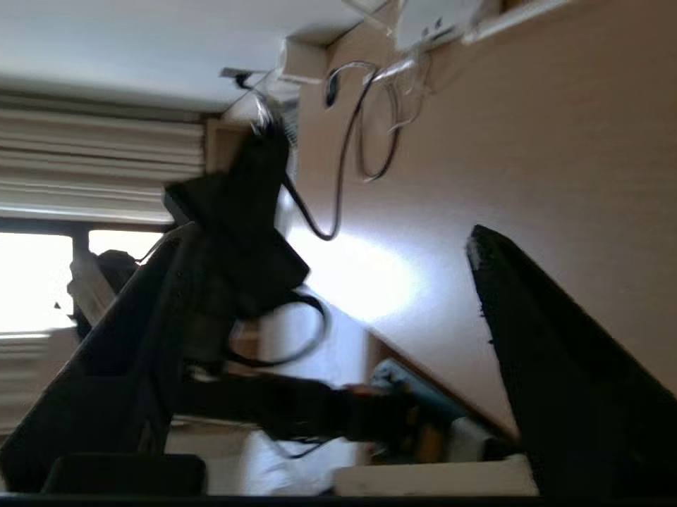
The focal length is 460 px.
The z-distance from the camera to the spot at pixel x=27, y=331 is 8 ft.
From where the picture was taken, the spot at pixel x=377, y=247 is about 3 ft away.
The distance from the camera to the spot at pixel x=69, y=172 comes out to 7 ft.
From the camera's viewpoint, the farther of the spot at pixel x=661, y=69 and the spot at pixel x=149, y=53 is the spot at pixel x=149, y=53.
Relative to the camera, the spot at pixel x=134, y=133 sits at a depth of 7 ft.
